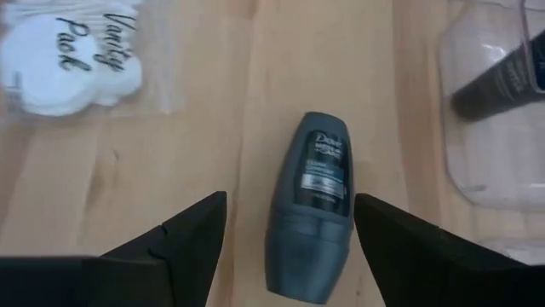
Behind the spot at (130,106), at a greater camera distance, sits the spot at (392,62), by 2.9 centimetres.
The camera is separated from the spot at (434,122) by 20.4 centimetres.
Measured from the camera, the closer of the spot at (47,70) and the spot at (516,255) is the spot at (47,70).
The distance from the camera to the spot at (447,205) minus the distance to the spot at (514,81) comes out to 2.9 centimetres.
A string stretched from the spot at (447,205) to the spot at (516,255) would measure 5.6 centimetres.
